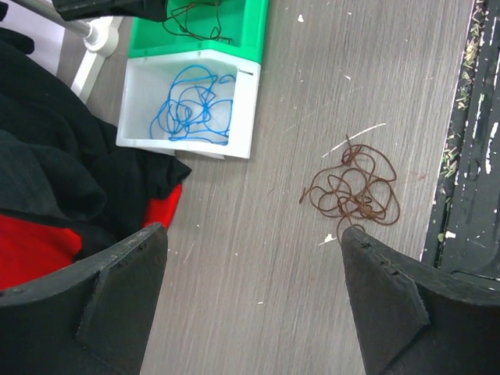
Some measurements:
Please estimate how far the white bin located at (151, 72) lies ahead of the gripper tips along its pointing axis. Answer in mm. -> Approx. 342 millimetres.
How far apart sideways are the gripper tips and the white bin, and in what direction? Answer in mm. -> I'd say 145 millimetres to the left.
